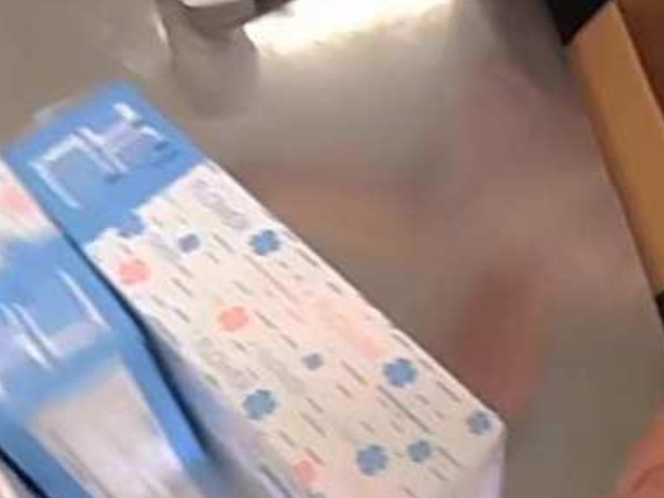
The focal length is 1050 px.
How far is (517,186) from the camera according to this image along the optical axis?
1.06 m

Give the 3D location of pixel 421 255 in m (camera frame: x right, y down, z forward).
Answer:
(0.097, 0.007, 1.127)

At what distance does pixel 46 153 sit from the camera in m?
0.63

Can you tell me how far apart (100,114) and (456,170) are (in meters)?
0.50

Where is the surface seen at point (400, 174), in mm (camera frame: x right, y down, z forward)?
(71, -76, 1083)

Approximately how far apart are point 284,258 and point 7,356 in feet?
0.49

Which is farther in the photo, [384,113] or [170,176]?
[384,113]

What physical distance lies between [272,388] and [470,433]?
10.2 centimetres

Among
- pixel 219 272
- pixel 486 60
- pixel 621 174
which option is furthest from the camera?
pixel 486 60

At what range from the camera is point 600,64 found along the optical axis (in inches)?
32.47

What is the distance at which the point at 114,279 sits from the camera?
22.84 inches

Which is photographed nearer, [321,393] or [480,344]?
[321,393]

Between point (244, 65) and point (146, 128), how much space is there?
415mm

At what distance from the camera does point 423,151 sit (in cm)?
106.5

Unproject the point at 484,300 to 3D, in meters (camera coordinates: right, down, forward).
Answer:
(0.167, 0.056, 1.135)

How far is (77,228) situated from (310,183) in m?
0.52

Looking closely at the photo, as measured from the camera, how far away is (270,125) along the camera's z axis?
1.07 meters

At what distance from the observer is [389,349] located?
0.53 meters

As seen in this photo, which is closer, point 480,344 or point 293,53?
point 293,53

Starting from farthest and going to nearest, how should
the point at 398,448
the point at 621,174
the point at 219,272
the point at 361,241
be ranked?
1. the point at 361,241
2. the point at 621,174
3. the point at 219,272
4. the point at 398,448

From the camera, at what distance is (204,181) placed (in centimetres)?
60.6

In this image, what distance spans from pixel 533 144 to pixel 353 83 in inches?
7.34

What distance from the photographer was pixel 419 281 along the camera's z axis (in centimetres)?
113.7
